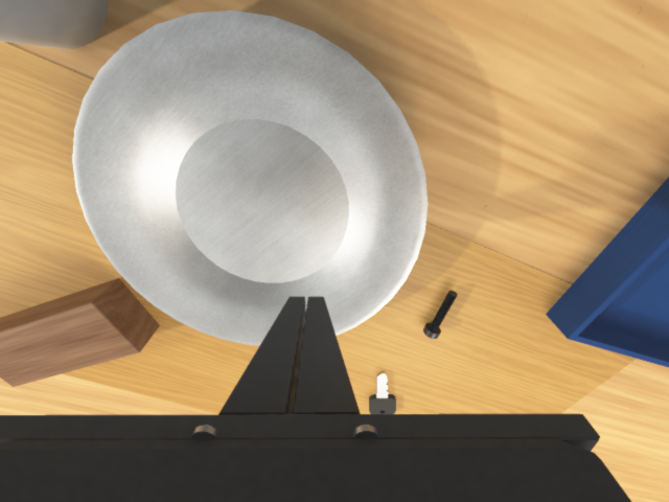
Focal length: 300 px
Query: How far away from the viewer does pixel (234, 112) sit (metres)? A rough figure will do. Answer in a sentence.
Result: The estimated depth of pixel (234, 112) from the camera is 0.12 metres.
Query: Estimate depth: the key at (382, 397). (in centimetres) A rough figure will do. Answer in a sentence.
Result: The distance from the camera to the key at (382, 397) is 21 centimetres.
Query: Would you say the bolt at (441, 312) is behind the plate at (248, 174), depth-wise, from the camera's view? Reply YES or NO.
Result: YES
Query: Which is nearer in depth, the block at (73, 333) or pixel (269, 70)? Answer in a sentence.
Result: Out of the block at (73, 333) and pixel (269, 70), closest to the camera is pixel (269, 70).
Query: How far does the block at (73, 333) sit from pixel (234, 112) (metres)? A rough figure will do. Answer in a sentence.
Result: Taking depth into account, pixel (234, 112) and the block at (73, 333) are 0.15 metres apart.
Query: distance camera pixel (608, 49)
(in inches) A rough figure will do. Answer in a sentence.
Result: Measured from the camera, pixel (608, 49) is 4 inches away.
